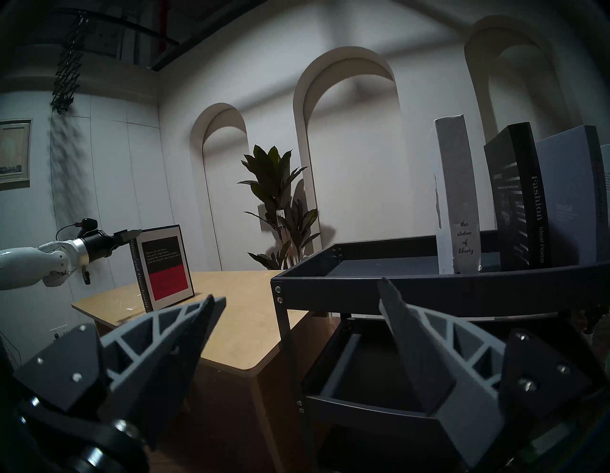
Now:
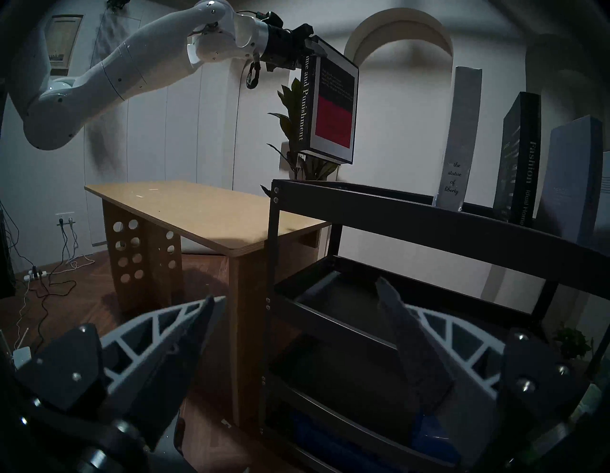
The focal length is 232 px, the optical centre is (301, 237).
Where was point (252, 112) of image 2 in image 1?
[221, 183]
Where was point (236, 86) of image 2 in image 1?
[199, 162]
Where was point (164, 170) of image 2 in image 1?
hidden
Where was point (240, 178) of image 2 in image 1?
[225, 249]
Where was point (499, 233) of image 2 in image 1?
[527, 284]
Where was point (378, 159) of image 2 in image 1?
[354, 197]
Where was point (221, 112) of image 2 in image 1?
[191, 190]
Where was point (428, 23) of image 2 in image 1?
[362, 56]
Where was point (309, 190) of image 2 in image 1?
[314, 283]
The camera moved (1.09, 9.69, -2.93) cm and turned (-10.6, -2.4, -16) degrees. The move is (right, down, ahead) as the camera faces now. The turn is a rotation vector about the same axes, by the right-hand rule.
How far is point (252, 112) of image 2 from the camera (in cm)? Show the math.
Match in image 1: (221, 183)
Lens distortion: small
With the camera's turn undone = (221, 183) rotated by (10.6, 2.4, 16) degrees = (251, 116)
Parallax in y = 116 - 112 = 4 px, too small to triangulate
Depth ~ 236.7 cm
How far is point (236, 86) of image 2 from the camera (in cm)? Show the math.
Match in image 1: (199, 162)
Lens distortion: too large to triangulate
Depth ~ 234.7 cm
